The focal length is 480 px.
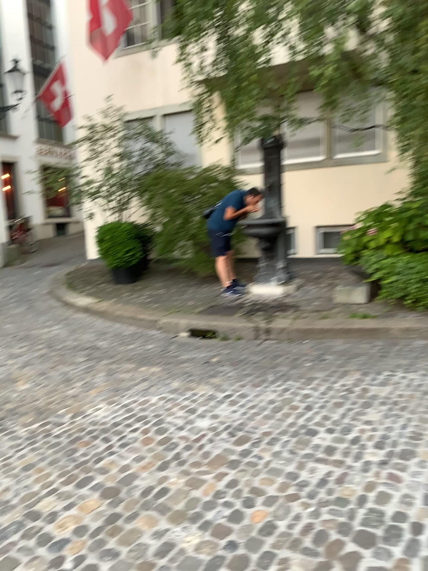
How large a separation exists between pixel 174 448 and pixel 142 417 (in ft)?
1.68

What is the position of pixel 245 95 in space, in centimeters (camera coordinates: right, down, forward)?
(31, -191, 483)

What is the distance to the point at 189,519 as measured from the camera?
2.23 metres

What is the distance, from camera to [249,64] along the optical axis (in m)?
4.37

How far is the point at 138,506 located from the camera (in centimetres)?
235

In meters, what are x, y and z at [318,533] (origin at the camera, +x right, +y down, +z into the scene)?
(0.45, 1.09, 2.08)

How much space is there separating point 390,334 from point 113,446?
10.2 feet

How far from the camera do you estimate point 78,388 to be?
3.89m

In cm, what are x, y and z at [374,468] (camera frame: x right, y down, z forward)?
(85, 98, 252)

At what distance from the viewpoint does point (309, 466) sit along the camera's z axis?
102 inches

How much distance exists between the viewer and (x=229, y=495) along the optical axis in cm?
239

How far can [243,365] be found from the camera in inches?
169

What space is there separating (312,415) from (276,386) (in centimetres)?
58

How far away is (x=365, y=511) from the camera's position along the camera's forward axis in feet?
7.21

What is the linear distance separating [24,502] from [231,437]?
47.8 inches

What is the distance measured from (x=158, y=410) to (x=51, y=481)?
3.13 ft

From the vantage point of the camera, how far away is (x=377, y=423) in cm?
300
